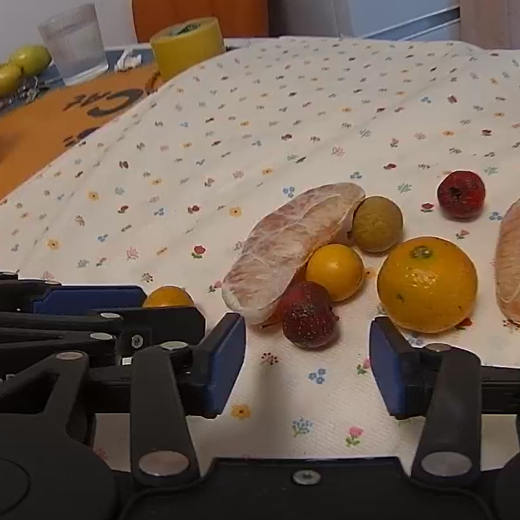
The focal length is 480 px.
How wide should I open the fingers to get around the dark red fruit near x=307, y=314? 2 centimeters
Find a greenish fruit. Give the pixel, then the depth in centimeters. x=377, y=223, 22 centimeters
